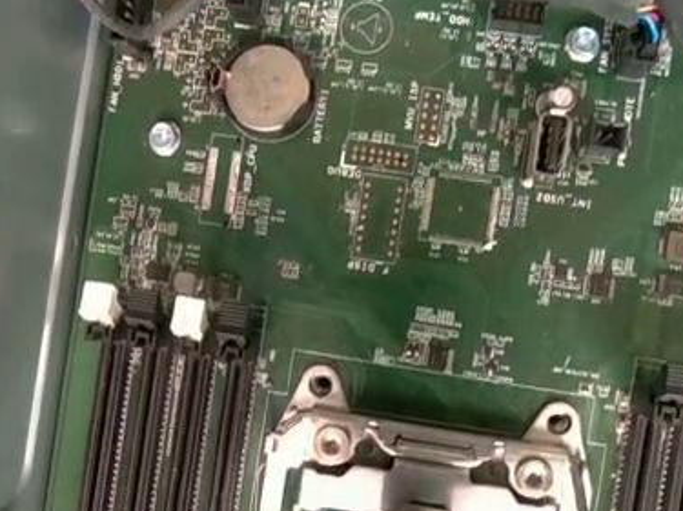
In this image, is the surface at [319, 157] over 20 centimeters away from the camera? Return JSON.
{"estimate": false}
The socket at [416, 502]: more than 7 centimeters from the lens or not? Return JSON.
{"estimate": true}
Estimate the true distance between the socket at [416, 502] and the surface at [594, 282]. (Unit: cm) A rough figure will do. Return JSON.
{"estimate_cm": 6}
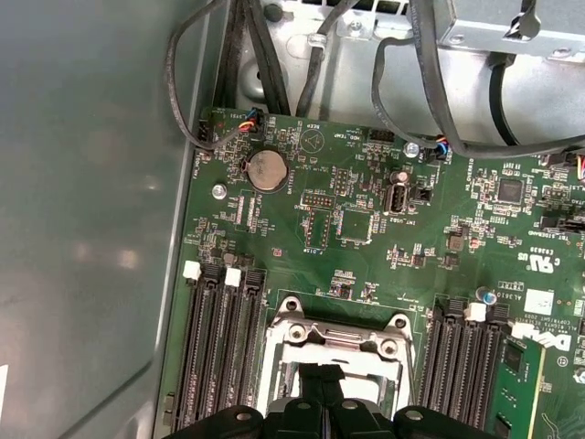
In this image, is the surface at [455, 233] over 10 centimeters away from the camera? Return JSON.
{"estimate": true}
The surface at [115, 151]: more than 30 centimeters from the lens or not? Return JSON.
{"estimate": false}
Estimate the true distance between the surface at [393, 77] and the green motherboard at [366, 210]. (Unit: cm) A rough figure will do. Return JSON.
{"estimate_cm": 8}
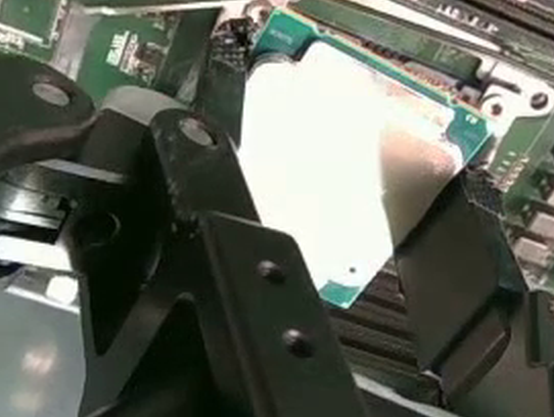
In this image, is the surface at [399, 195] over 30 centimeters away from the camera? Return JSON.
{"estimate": false}
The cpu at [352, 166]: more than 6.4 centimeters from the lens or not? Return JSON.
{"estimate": true}
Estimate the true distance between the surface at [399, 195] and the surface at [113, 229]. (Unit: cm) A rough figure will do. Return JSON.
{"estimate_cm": 6}
